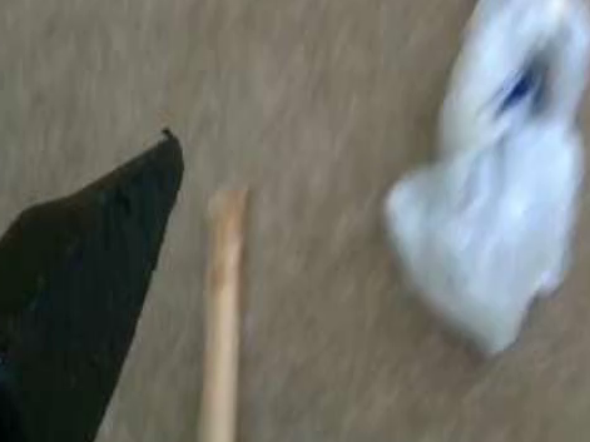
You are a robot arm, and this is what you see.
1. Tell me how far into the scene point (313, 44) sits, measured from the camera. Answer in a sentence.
Looking through the camera, point (313, 44) is about 11.1 in away.
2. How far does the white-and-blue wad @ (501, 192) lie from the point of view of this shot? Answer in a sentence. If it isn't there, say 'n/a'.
In this image, the depth of the white-and-blue wad @ (501, 192) is roughly 7.7 in.
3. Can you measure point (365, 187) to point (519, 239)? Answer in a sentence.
The real-world distance between point (365, 187) and point (519, 239) is approximately 2.8 in.
